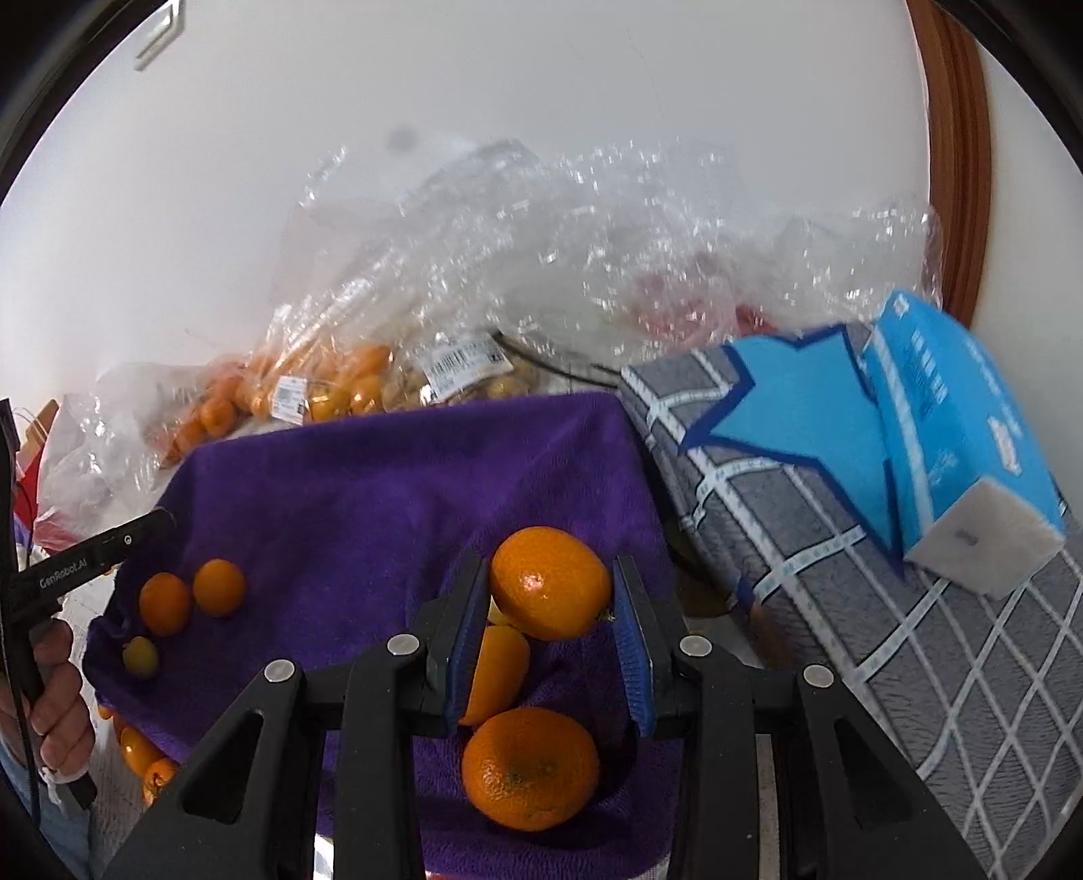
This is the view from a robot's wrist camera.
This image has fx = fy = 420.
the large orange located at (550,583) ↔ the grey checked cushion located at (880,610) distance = 11.2 cm
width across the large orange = 3.4 cm
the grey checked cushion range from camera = 10.0 cm
